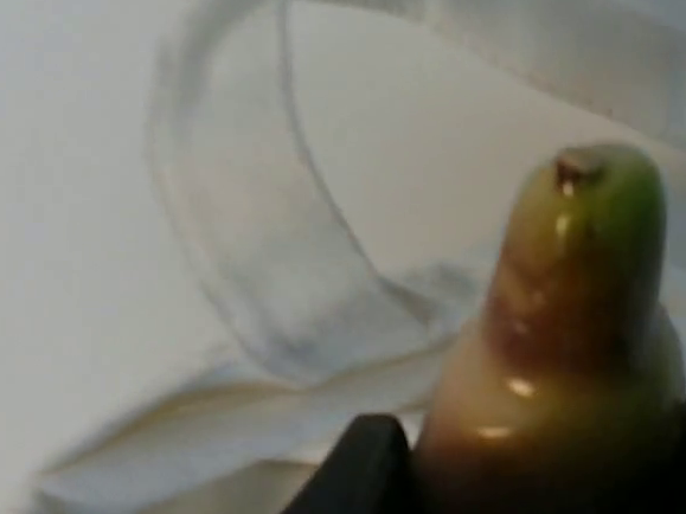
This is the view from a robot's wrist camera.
- distance camera pixel (415, 132)
[1] 30 centimeters [2] 64 centimeters
- [1] 30 centimeters
- depth of pixel (429, 139)
[1] 29 centimeters [2] 50 centimeters [3] 85 centimeters [4] 17 centimeters
- [1] 29 centimeters
- What's the camera depth reading for pixel (469, 95)?
[1] 11 centimeters [2] 18 centimeters [3] 29 centimeters
- [3] 29 centimeters
- Compute the depth of pixel (134, 345) in camera coordinates.
[1] 14 centimeters [2] 114 centimeters [3] 28 centimeters [4] 57 centimeters
- [3] 28 centimeters
- Measure pixel (454, 145) to pixel (134, 345), straight line.
[1] 10 centimeters [2] 5 centimeters
- [1] 10 centimeters
